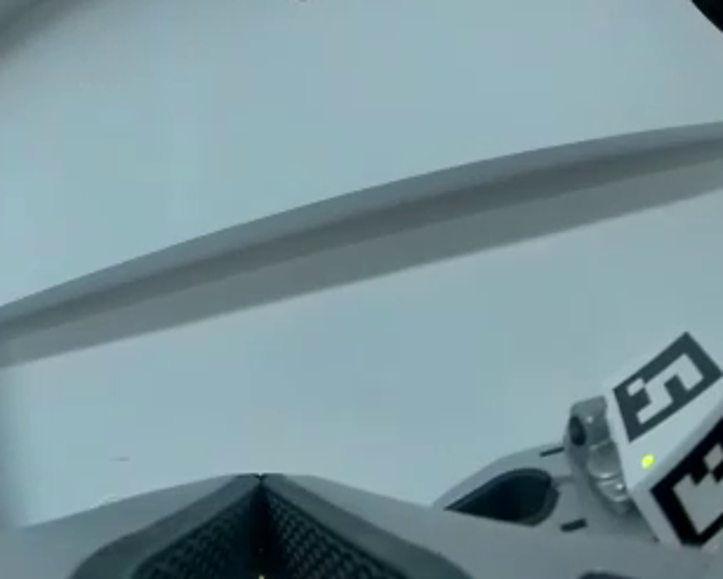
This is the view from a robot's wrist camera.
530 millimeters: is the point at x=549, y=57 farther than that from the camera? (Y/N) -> Y
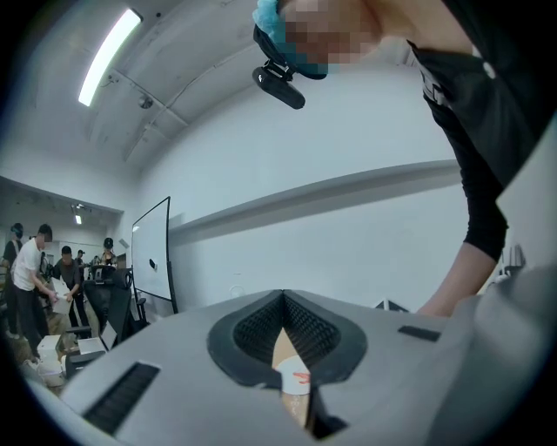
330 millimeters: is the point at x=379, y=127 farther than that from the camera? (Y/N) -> Y
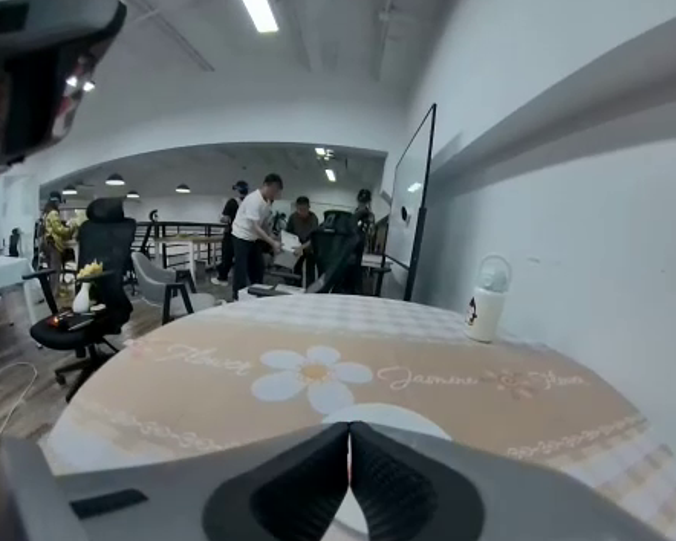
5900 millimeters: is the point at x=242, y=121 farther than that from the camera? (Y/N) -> N
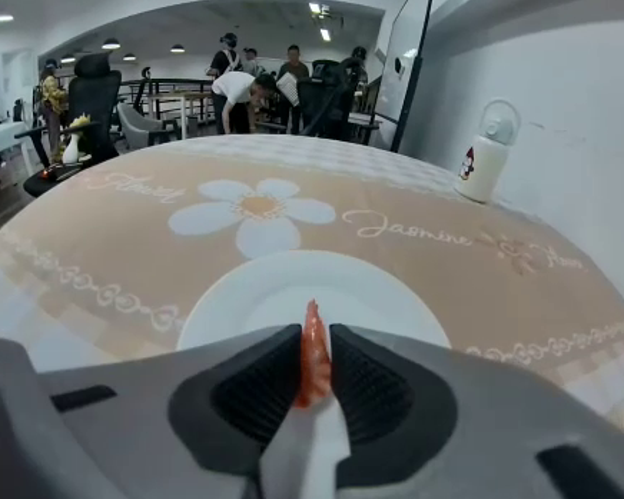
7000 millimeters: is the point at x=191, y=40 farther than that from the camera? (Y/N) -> N
